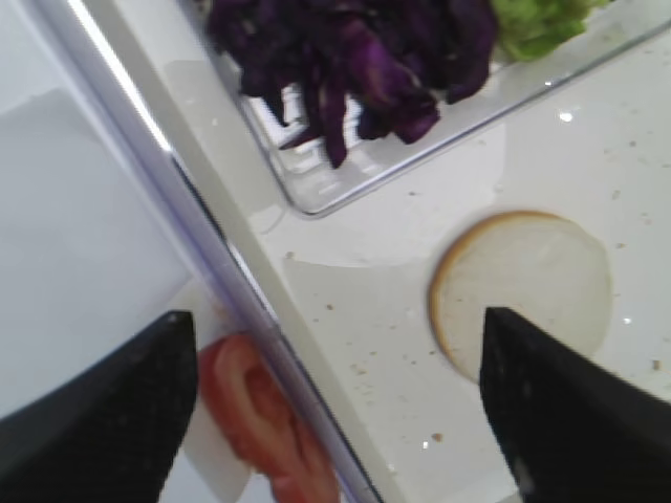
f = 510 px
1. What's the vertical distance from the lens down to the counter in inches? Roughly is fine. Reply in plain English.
It's 9 inches up.
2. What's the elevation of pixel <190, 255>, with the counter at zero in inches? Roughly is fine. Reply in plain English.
Its height is 0 inches.
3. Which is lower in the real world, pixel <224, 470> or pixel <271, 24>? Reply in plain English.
It's pixel <271, 24>.
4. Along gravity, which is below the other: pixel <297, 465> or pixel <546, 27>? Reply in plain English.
It's pixel <546, 27>.
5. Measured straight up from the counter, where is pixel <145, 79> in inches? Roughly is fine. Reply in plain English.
Its height is 0 inches.
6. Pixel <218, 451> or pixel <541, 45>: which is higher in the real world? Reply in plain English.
It's pixel <218, 451>.
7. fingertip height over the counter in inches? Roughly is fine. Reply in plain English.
The tips are 5 inches up.
